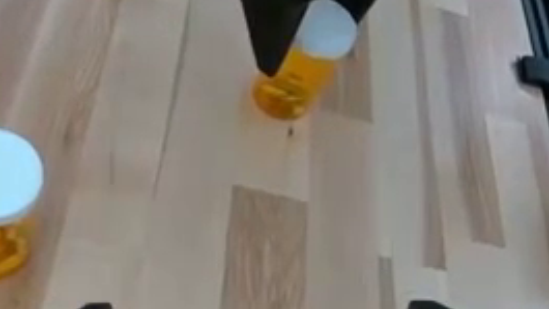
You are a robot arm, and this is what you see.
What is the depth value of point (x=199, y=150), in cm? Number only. 39.5
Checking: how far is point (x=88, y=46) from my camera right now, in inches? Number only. 16.2
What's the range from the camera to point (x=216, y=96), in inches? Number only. 16.7
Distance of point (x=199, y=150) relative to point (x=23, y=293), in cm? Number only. 13.4
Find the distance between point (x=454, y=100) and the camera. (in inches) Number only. 19.5
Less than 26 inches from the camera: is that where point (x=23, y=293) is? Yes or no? Yes
